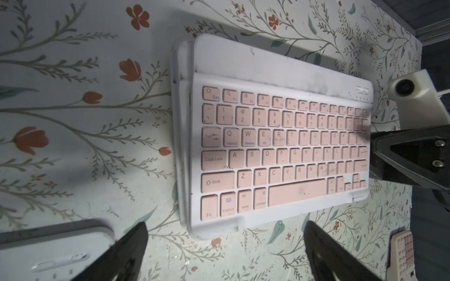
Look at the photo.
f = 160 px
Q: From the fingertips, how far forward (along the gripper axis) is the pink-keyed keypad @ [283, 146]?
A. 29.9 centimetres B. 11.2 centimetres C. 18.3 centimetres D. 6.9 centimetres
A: D
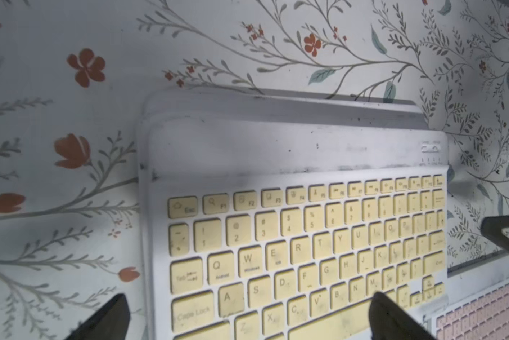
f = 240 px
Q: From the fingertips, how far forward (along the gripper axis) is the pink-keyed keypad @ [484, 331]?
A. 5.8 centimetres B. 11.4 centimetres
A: B
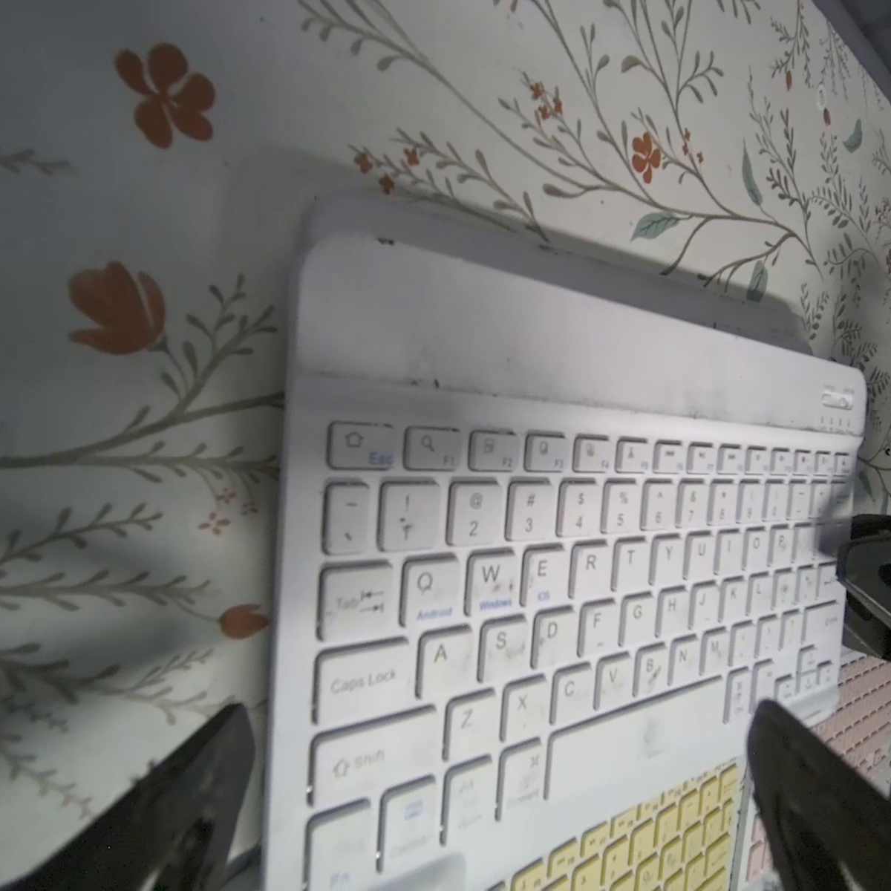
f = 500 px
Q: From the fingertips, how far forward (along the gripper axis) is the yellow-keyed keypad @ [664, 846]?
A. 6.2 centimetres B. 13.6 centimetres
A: A
